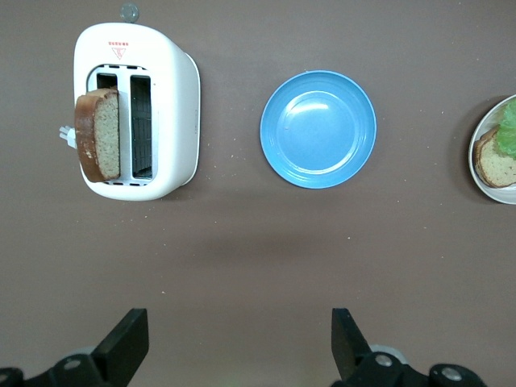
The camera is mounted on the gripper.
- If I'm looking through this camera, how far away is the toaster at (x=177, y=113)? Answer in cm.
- I'd say 40.4 centimeters.
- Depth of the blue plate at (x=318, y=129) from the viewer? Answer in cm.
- It's roughly 54.6 centimeters from the lens.
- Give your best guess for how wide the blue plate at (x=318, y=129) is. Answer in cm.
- 19.8 centimeters or so.
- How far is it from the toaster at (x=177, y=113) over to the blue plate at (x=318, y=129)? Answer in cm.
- Straight line: 25.3 centimeters.
